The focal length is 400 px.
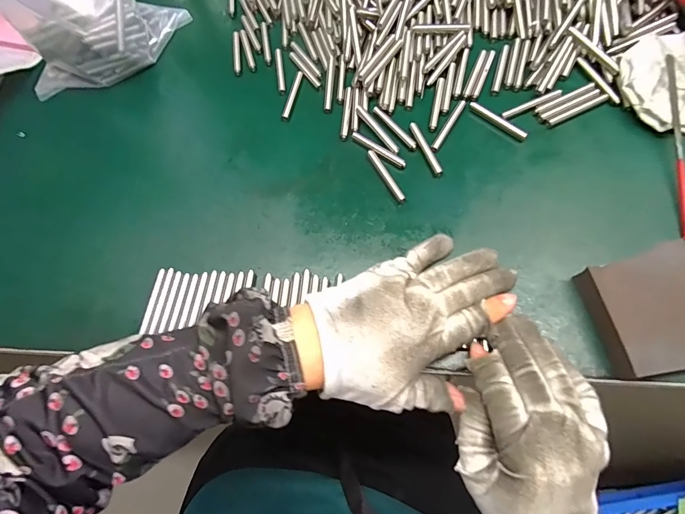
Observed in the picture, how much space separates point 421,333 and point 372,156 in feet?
0.561

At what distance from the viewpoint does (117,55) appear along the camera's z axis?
411 mm

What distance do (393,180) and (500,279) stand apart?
12.3 cm

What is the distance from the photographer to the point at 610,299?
266 mm

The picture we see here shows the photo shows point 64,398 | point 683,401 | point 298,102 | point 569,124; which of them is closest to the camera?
point 64,398

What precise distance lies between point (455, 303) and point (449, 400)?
0.209 ft

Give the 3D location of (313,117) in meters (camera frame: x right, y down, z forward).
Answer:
(-0.028, -0.137, 0.386)

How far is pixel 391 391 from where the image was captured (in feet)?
0.834

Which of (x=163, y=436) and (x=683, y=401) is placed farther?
(x=683, y=401)

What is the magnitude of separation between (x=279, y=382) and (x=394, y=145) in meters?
0.230

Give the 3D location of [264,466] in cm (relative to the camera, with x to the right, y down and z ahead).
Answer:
(-8.6, 22.9, 44.3)

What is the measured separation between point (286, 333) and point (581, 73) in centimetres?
35.7

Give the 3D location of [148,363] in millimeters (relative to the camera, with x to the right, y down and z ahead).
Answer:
(-109, 60, 224)

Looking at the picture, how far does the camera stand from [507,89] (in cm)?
36.7

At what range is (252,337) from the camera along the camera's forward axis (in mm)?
228

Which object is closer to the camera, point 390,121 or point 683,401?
point 390,121

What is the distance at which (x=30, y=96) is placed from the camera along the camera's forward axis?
447 millimetres

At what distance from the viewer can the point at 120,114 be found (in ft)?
1.492

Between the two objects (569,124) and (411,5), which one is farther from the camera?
(411,5)

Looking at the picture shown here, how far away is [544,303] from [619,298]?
1.82 inches

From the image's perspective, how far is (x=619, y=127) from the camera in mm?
342

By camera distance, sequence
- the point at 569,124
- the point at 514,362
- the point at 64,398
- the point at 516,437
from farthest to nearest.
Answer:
1. the point at 569,124
2. the point at 514,362
3. the point at 516,437
4. the point at 64,398

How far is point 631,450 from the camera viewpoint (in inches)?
36.87
